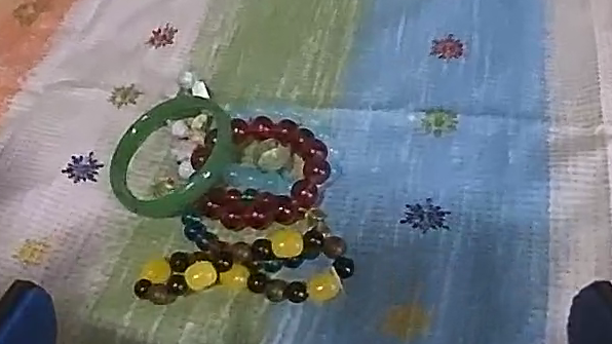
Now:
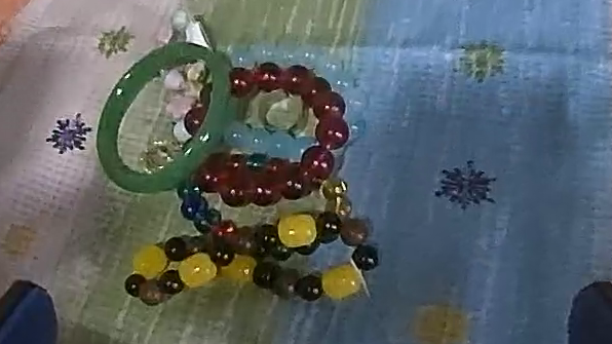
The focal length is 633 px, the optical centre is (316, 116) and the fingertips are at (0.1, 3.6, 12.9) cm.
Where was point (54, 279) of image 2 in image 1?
[65, 285]
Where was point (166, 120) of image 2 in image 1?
[172, 161]
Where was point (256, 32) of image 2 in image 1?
[250, 95]
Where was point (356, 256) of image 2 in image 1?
[336, 265]
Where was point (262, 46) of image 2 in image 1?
[256, 106]
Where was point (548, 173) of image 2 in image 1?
[494, 206]
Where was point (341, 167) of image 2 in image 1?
[322, 200]
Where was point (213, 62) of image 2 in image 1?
[215, 114]
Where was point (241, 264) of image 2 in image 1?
[237, 272]
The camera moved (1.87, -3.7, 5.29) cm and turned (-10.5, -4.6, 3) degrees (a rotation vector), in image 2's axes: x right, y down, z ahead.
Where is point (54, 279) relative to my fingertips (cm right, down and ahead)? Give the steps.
In image 1: (65, 285)
Lens distortion: noticeable, but triangulation still works here
Without the rotation = (65, 285) rotated by (10.5, 4.6, -3) degrees = (135, 173)
Disparity in y = 173 - 279 = -106 px
Pixels from centre = 173 - 116 = 57 px
Depth = (focal length × move down - pixels from centre × move ahead) / disparity = (633 × (-3.7) - 57 × 5.29) / (-106) = (-2342.1 - 301.53) / (-106) = -2643.63 / (-106) = 24.9 cm
Right of the camera ≈ -11.3 cm
Down from the camera ≈ 7.0 cm
Offset = (right, down, depth) - fingertips = (-11.3, 7.0, 24.9) - (0.1, 3.6, 12.9) = (-11.4, 3.4, 12.0) cm
Between the fingers? no
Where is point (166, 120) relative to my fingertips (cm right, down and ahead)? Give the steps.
In image 1: (172, 161)
Lens distortion: small
Without the rotation = (172, 161) rotated by (10.5, 4.6, -3) degrees = (224, 51)
Disparity in y = 51 - 120 = -69 px
Pixels from centre = 51 - 116 = -65 px
Depth = (focal length × move down - pixels from centre × move ahead) / disparity = (633 × (-3.7) - (-65) × 5.29) / (-69) = (-2342.1 - (-343.85)) / (-69) = -1998.25 / (-69) = 29.0 cm
Right of the camera = (x - centre x) × depth / focal length = (166 - 316) × 29.0 / 633 = -6.9 cm
Down from the camera = (y - centre y) × depth / focal length = (120 - 116) × 29.0 / 633 = 0.2 cm
Offset = (right, down, depth) - fingertips = (-6.9, 0.2, 29.0) - (0.1, 3.6, 12.9) = (-7.0, -3.4, 16.1) cm
Between the fingers? no
